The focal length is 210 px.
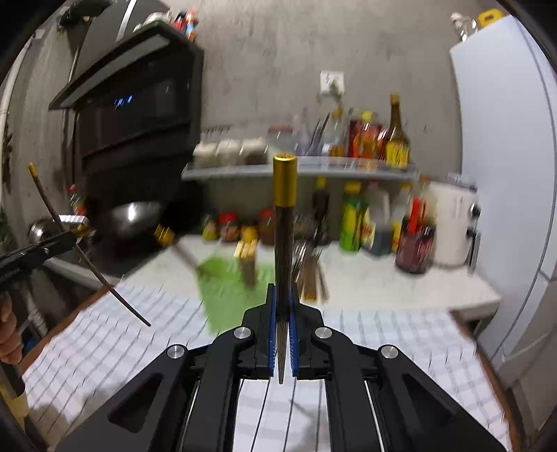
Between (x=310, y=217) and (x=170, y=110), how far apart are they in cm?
70.5

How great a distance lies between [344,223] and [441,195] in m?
0.346

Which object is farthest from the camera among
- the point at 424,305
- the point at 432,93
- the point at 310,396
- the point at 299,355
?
the point at 432,93

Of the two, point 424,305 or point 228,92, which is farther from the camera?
point 228,92

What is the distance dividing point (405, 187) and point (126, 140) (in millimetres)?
1199

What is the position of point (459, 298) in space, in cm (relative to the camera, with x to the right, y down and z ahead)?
(48.4, 16.7, 41.6)

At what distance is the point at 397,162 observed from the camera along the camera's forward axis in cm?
57.1

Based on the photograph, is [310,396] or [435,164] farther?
[435,164]

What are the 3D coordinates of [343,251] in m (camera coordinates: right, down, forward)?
(0.220, 0.050, 0.733)

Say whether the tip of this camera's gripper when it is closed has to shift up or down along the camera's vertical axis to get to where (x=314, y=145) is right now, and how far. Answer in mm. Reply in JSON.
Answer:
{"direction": "up", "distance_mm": 330}

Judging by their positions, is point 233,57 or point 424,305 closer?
point 424,305

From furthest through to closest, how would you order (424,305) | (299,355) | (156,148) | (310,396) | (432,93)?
(156,148)
(432,93)
(424,305)
(310,396)
(299,355)

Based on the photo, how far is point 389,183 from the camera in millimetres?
664

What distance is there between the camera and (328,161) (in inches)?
24.51

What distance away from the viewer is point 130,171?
804 millimetres

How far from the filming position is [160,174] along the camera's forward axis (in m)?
0.793

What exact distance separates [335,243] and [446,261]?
42.6 cm

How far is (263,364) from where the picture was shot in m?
0.064

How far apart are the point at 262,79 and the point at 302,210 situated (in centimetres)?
53.2

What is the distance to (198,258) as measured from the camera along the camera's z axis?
70.2 centimetres

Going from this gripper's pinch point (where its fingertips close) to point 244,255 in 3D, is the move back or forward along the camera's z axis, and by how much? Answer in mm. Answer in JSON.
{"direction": "forward", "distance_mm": 104}

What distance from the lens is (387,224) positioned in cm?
65.4

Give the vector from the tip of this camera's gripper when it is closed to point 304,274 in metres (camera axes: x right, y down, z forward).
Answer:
(0.063, 0.065, 0.455)

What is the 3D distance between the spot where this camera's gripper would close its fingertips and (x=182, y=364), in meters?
0.080

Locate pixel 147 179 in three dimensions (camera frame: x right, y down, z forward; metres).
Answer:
(-0.605, -0.265, 0.810)

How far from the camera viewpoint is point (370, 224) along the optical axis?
2.207ft

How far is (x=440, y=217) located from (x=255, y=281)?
58.9 cm
